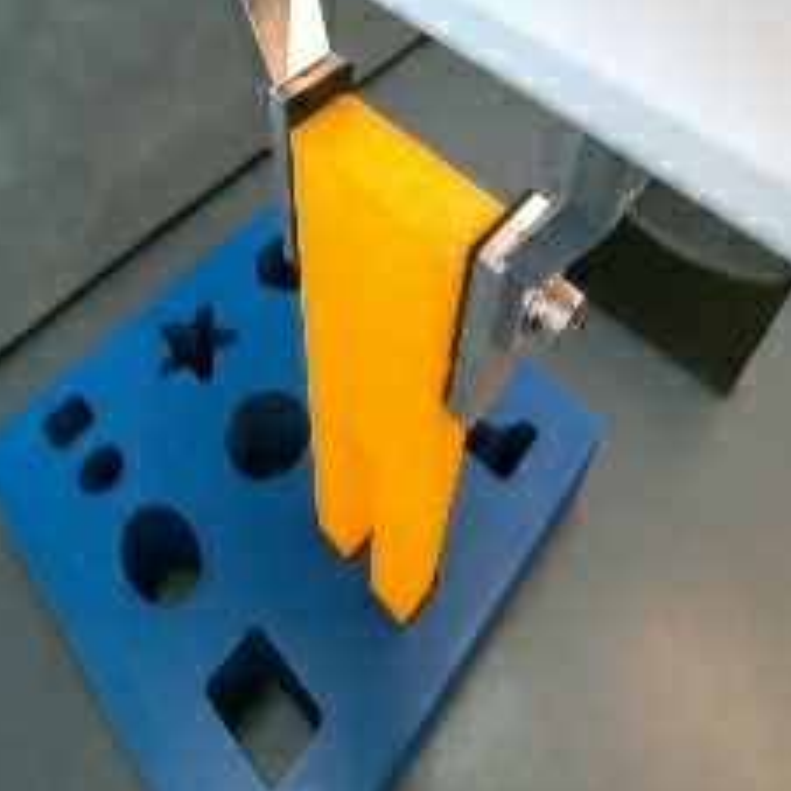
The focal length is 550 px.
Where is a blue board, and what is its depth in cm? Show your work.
Position in the image: (173, 463)
Edge pixels: (30, 405), (461, 673)
Apparent size = √((461 - 30)² + (673 - 405)²) = 508 px
Actual size ≈ 23.7 cm
Distance = focal length · actual size / apparent size = 550 · 23.7 / 508 = 25.7 cm
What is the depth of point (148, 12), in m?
0.411
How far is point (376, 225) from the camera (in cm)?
12.6
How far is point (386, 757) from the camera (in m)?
0.203
